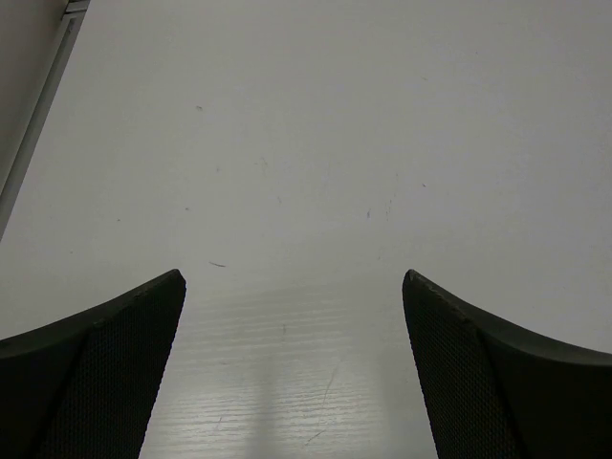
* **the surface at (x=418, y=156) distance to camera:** 293 mm
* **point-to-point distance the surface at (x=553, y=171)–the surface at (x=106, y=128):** 373 mm
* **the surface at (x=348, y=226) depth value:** 266 mm
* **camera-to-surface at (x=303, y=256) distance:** 257 mm
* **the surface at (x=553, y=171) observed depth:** 276 mm
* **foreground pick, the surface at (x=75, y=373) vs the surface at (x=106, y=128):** the surface at (x=75, y=373)
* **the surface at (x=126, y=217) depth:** 285 mm
